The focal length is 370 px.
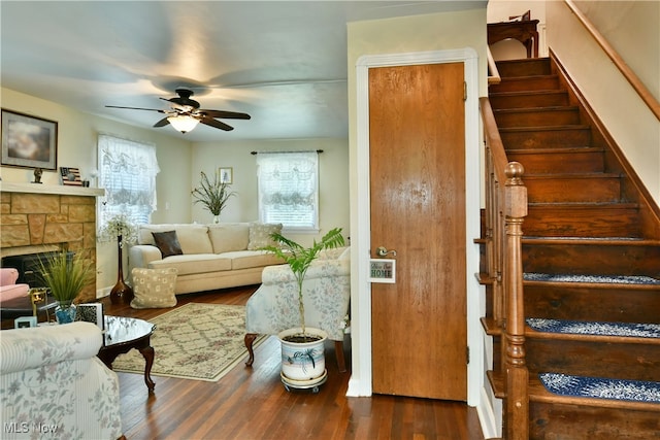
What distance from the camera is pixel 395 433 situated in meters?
2.03

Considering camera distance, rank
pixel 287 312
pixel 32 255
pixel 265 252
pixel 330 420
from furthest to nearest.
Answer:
pixel 265 252 → pixel 32 255 → pixel 287 312 → pixel 330 420

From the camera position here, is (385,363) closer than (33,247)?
Yes

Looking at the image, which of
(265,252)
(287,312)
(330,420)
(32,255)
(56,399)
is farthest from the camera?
(265,252)

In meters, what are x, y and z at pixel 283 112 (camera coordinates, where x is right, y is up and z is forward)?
(-0.63, 1.44, 4.97)

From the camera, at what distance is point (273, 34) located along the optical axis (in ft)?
8.88

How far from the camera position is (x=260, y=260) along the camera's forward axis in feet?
19.0

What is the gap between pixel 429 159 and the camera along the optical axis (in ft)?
7.87

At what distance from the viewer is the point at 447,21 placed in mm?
2377

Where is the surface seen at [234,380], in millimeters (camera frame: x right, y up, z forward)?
(-688, -1161, 2670)

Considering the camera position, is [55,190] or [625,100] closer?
[625,100]

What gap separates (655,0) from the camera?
205 cm

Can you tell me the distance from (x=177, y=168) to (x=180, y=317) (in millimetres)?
3496

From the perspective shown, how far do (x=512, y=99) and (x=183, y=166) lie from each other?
224 inches

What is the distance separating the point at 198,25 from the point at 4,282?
9.65ft

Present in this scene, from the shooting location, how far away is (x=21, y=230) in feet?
13.0

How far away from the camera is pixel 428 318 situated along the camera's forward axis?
7.88 ft

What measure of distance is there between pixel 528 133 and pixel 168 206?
226 inches

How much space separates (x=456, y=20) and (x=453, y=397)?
7.92ft

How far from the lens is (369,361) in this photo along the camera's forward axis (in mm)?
2480

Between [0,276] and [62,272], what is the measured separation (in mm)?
1889

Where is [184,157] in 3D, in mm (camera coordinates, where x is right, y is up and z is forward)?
(-2729, 1176, 6918)

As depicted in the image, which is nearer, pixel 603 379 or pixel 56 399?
pixel 56 399
